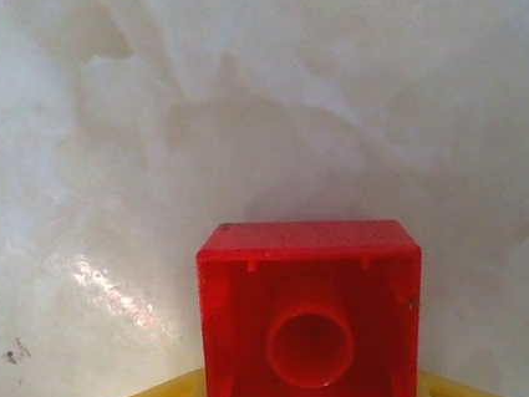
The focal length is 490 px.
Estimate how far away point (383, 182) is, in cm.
8.9
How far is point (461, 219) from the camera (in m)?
0.090
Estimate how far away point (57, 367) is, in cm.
10.0
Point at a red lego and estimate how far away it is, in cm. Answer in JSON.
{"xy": [309, 331], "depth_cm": 7.0}
